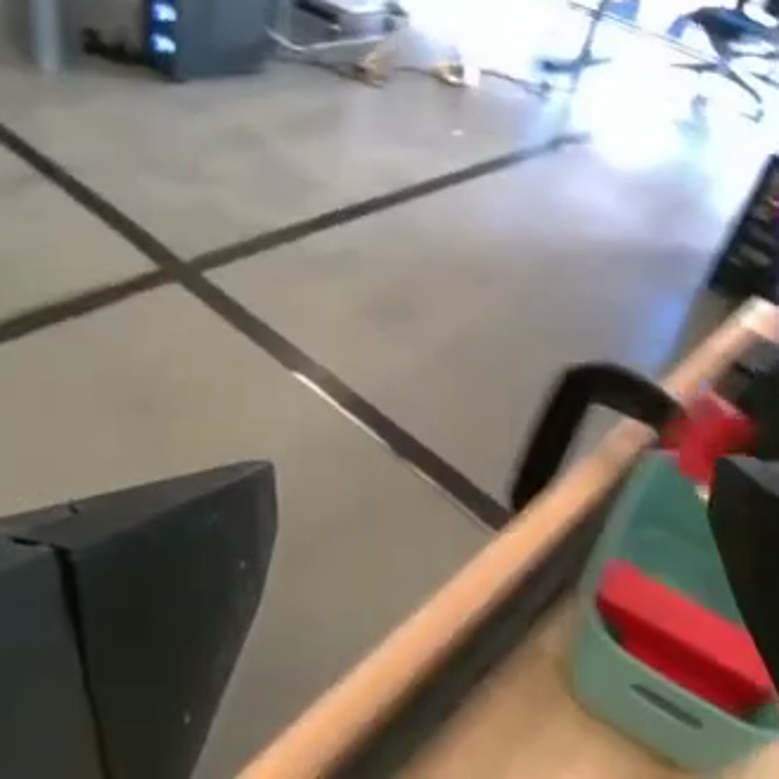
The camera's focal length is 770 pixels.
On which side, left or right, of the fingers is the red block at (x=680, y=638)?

right

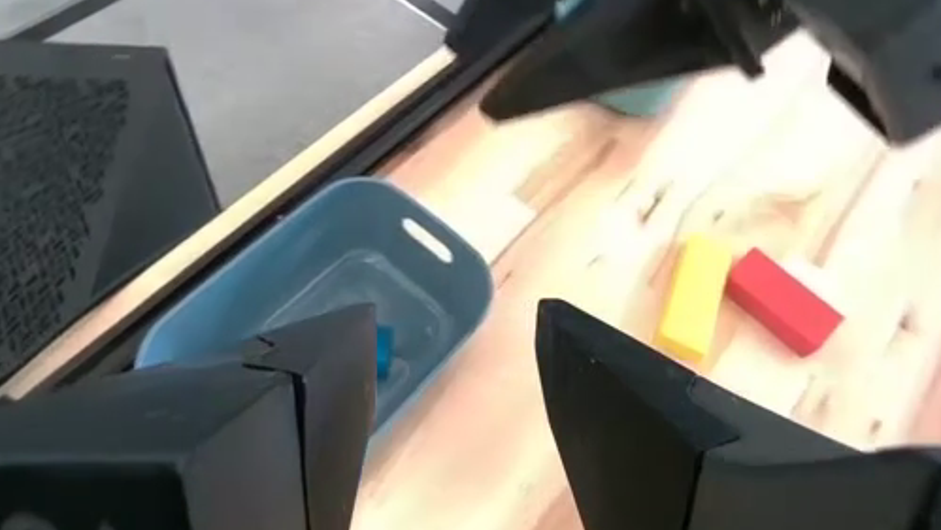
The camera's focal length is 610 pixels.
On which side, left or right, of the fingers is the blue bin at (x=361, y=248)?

left

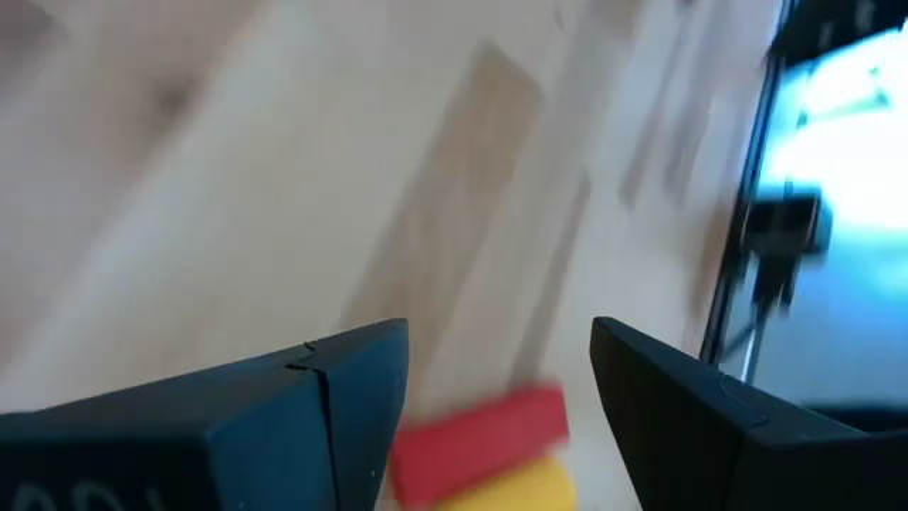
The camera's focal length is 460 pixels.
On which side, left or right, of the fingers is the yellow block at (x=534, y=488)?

right

